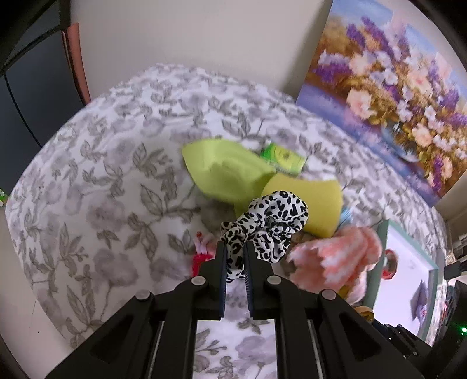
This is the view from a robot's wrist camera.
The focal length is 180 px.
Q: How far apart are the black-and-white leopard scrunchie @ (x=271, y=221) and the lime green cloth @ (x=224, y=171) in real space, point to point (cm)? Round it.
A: 13
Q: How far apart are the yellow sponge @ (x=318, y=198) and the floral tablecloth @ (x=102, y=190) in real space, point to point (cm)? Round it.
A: 30
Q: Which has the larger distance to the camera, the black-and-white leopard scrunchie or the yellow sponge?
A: yellow sponge
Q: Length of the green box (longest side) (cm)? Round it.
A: 7
